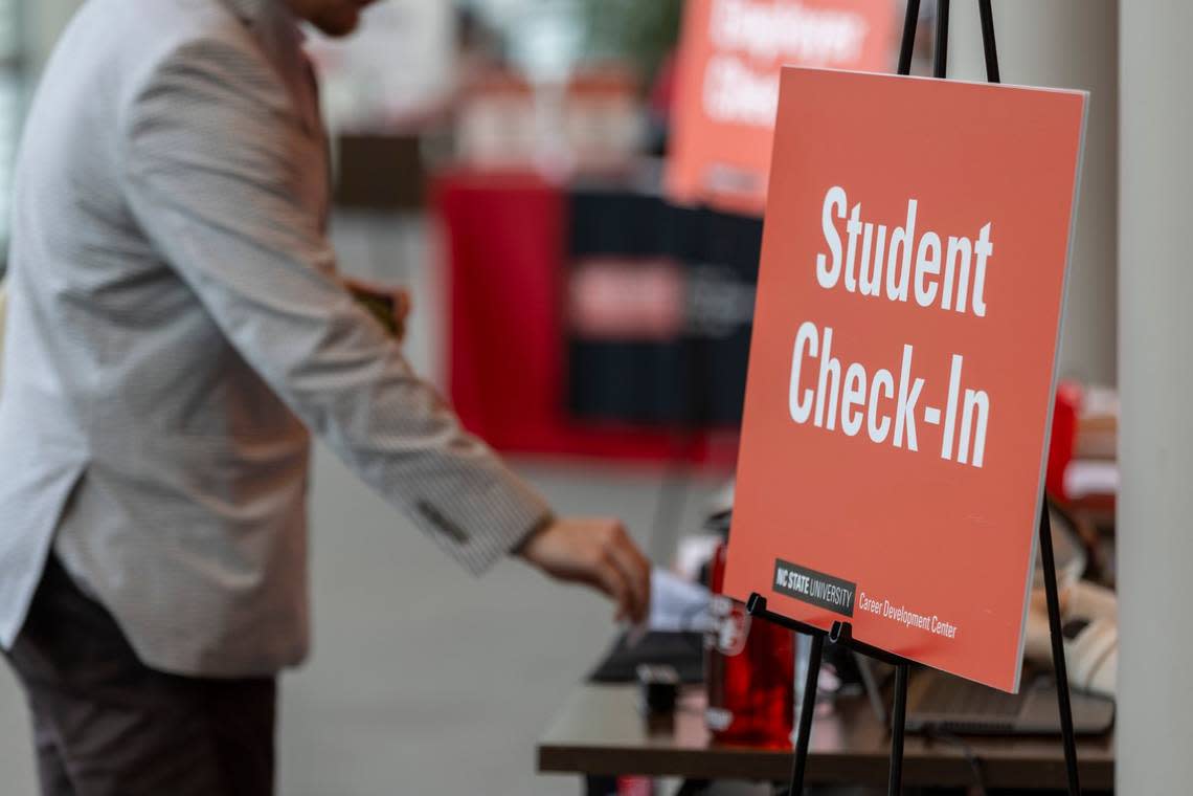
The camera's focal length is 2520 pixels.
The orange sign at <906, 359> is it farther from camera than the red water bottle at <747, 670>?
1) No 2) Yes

1) No

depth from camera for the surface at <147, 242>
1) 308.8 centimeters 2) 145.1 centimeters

1) 308.8 centimeters

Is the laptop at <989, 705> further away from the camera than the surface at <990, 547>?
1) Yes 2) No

1) Yes

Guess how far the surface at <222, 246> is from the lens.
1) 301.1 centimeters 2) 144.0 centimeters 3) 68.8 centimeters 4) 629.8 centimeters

1) 301.1 centimeters

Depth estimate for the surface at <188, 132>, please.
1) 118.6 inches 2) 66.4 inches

1) 118.6 inches

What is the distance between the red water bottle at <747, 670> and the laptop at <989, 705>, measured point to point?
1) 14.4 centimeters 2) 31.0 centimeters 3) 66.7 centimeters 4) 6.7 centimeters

2) 31.0 centimeters

